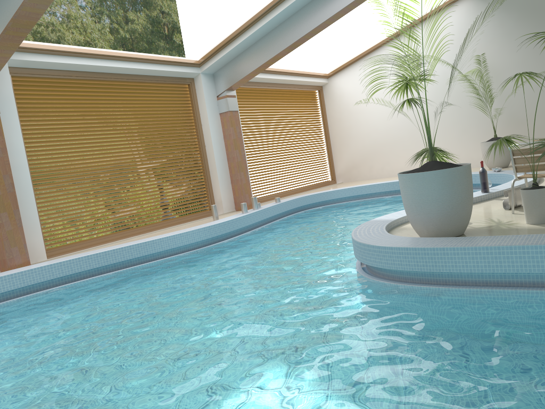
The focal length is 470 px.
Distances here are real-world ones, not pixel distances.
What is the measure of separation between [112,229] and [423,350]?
23.2 ft

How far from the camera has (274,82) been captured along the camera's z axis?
1246 cm

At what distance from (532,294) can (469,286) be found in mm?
481

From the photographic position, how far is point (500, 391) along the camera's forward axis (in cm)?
216

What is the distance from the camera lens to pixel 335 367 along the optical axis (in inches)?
105

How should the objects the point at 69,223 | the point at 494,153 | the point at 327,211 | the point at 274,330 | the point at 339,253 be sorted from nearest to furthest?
1. the point at 274,330
2. the point at 494,153
3. the point at 339,253
4. the point at 69,223
5. the point at 327,211

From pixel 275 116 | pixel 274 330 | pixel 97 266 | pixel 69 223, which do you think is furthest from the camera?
pixel 275 116

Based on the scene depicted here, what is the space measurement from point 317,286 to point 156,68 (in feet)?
21.1

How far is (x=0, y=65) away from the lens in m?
6.18

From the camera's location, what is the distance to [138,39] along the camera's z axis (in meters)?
19.8

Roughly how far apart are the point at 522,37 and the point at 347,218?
21.5ft

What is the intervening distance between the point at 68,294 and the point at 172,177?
437cm

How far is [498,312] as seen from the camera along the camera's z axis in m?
3.08

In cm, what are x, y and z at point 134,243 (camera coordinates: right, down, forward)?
(-206, 58, 706)

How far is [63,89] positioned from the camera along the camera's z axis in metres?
8.16

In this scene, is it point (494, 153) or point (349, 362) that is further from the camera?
point (494, 153)

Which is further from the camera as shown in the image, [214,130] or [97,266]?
[214,130]

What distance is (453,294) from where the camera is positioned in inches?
140

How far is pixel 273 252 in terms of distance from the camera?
251 inches

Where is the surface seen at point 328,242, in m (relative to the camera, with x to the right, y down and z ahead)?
(0.77, 0.52, 6.51)

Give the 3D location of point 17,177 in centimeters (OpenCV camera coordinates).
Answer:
(-376, -40, 695)

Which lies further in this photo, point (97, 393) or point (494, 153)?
point (494, 153)

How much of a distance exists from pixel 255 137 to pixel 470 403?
1038 centimetres
